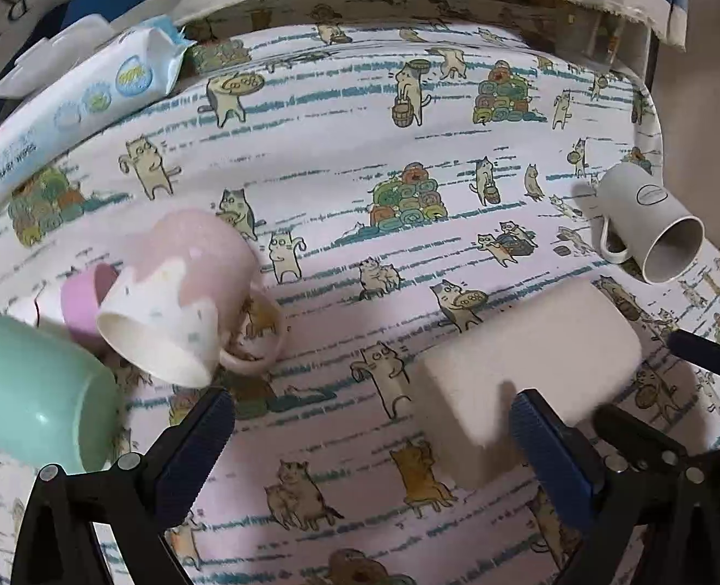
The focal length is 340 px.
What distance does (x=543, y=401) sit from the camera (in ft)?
0.311

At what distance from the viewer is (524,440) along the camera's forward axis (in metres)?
0.095

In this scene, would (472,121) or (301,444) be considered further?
(472,121)

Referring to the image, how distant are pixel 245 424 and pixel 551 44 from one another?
0.509 metres

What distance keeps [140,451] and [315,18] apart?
41.5 centimetres

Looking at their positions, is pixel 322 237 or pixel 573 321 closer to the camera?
pixel 573 321

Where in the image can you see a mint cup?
[34,400]

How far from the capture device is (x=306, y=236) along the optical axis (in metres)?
0.282

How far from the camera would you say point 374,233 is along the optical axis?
0.951ft

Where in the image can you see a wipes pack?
(72, 105)

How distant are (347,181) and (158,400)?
0.724ft

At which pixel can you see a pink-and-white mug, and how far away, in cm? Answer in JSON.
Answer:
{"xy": [187, 302], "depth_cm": 15.8}

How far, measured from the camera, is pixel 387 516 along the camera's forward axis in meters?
0.141

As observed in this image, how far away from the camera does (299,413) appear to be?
0.606ft

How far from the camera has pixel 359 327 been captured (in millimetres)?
225

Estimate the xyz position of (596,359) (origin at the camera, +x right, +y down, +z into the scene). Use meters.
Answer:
(0.106, 0.030, 0.121)

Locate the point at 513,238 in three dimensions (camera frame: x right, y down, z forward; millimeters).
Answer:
(138, -49, 277)

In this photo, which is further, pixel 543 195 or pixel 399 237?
pixel 543 195

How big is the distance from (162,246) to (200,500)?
0.482 ft

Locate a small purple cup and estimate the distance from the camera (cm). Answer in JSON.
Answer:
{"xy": [86, 299], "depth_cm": 17.9}

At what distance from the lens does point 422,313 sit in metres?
0.229
